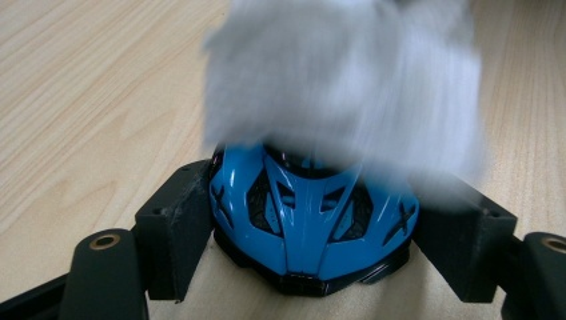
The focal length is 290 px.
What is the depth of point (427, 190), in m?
0.079
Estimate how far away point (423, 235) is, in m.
0.081
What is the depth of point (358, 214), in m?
0.076
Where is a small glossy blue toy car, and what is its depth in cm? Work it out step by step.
Position in the image: (315, 227)
Endpoints: (211, 206), (407, 245)
Apparent size = √((407 − 211)² + (245 − 206)²) = 200 px
Physical size ≈ 5.6 cm
Depth = focal length × physical size ÷ apparent size = 290 × 5.6 ÷ 200 = 8.1 cm
